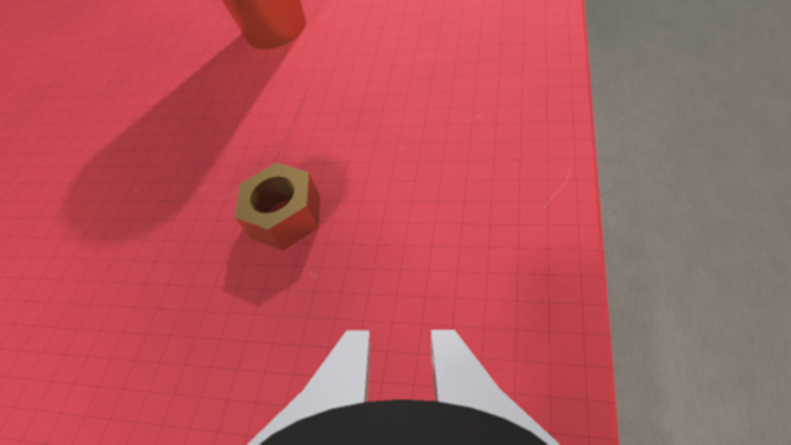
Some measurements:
side-to-side offset of the nut at pixel (273, 193) from fingertips
[1] left: 0.07 meters
[2] right: 0.07 meters
[1] left: 0.07 meters
If the end effector wanted to touch the surface at (283, 341), how should it shift along each of its own axes?
[1] right: 0.05 meters / up: 0.06 meters / forward: 0.06 meters
[2] left: 0.05 meters / up: 0.06 meters / forward: 0.06 meters
[3] right: 0.05 meters / down: 0.06 meters / forward: 0.06 meters
[4] left: 0.05 meters / down: 0.06 meters / forward: 0.06 meters
[4] left: 0.05 meters / down: 0.06 meters / forward: 0.06 meters
Should the jaws be shifted right to match up with the surface at (553, 257)?
[1] No
[2] Yes
[2] Yes
What's the lateral misalignment of the surface at (142, 219) relative to the jaws?
[1] left: 0.15 meters
[2] right: 0.15 meters
[1] left: 0.15 meters
How far must you still advance to be level with the surface at (553, 257)?
[1] 0.03 meters
[2] 0.05 meters
[3] 0.08 meters
[3] 0.08 meters
Would moving the gripper 0.3 meters in its pointing direction leave it still before the nut at pixel (273, 193)?
[1] Yes
[2] No
[2] No
